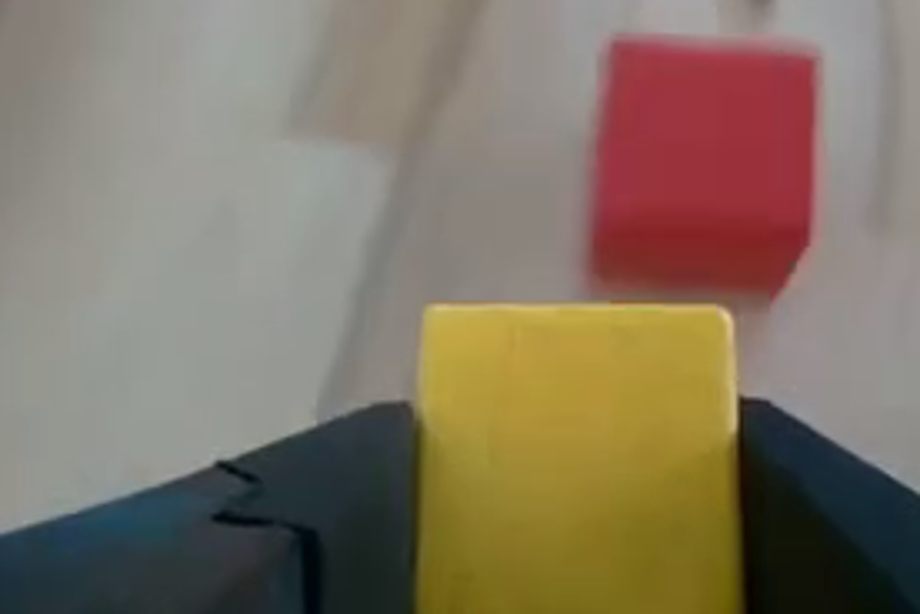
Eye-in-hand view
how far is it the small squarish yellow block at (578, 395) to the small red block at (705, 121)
About 66 millimeters.

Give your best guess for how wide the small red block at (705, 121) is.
About 29 millimeters.

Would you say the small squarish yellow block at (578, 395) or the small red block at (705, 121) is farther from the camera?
The small red block.

